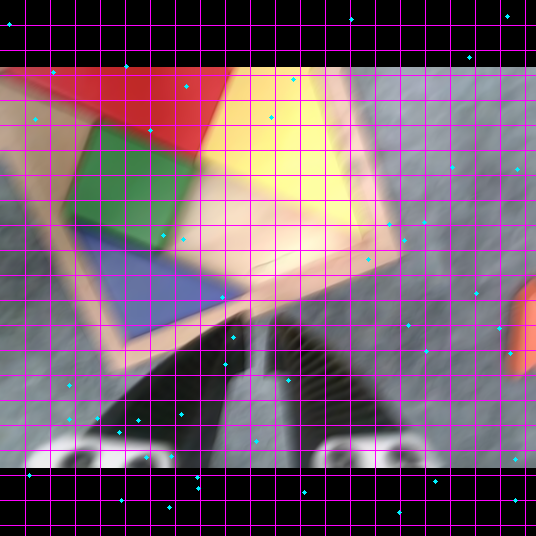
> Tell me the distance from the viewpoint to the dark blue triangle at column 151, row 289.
141 millimeters
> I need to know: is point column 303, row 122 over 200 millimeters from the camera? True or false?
false
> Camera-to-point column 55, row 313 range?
149 millimeters
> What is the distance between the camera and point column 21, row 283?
146 millimeters
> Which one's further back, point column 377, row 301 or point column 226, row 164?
point column 377, row 301
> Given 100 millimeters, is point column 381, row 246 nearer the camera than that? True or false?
false
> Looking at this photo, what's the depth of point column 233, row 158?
135 millimeters
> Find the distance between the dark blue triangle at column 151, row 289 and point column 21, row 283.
52 millimeters
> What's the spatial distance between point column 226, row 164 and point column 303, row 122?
32 millimeters
